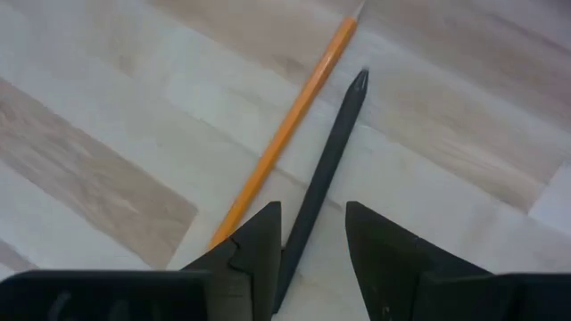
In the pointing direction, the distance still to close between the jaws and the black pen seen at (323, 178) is 4.2 centimeters.
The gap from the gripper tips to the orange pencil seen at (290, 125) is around 6.1 centimeters.
